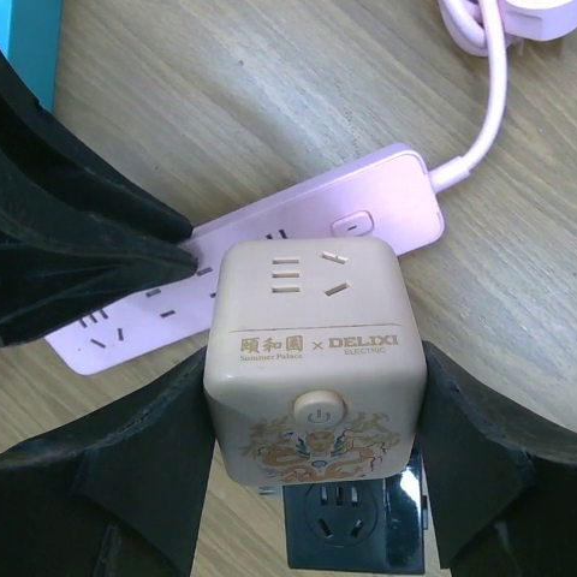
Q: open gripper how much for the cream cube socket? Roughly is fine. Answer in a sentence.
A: In reality, the cream cube socket is 0.05 m wide.
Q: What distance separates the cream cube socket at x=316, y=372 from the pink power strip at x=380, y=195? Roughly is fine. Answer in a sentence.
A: The straight-line distance between the cream cube socket at x=316, y=372 and the pink power strip at x=380, y=195 is 0.12 m.
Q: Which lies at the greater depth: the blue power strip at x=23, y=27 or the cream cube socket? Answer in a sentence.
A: Looking at the blue power strip at x=23, y=27 and the cream cube socket, the one further back is the blue power strip.
